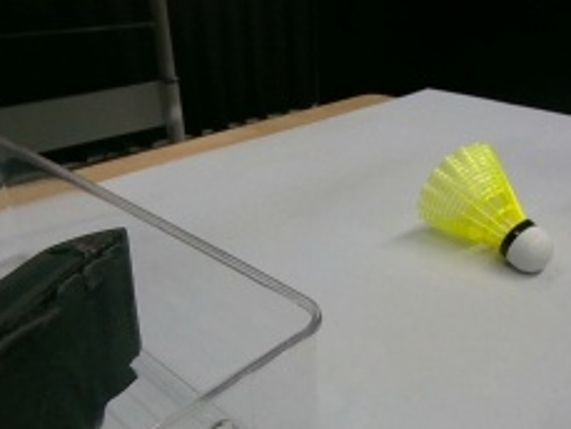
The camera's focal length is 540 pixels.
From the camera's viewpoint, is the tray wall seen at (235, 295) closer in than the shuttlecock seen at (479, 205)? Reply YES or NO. YES
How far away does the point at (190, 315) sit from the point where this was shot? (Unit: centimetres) Around 20.4 centimetres.
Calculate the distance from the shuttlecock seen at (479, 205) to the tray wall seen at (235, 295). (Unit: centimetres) They're about 19.4 centimetres apart.
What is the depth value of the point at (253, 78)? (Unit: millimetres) 2284 millimetres or so.
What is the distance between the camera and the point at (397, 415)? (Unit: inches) It's roughly 8.4 inches from the lens.
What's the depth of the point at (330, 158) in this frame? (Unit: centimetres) Somewhere near 49.3 centimetres.
